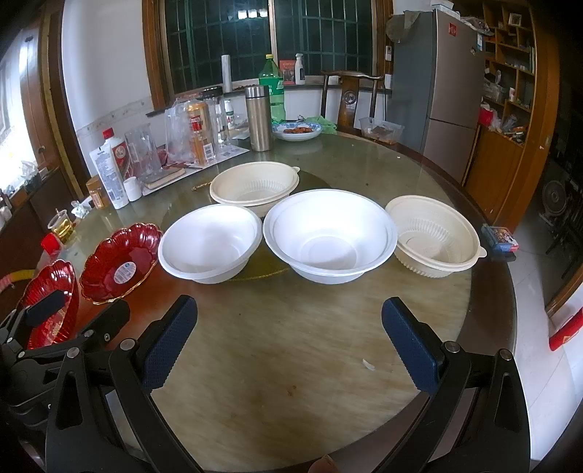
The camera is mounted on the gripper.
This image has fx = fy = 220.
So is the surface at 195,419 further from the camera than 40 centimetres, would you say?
no
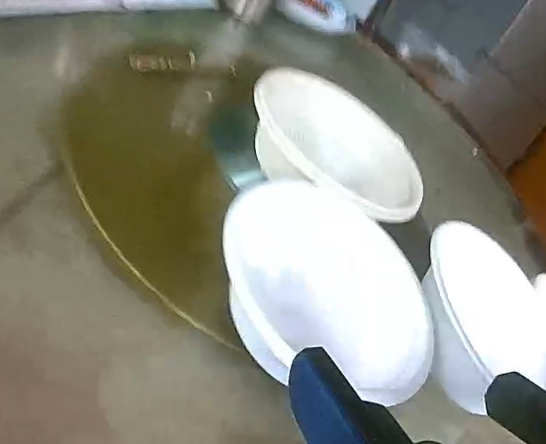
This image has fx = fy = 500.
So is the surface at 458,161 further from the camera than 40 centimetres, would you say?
yes
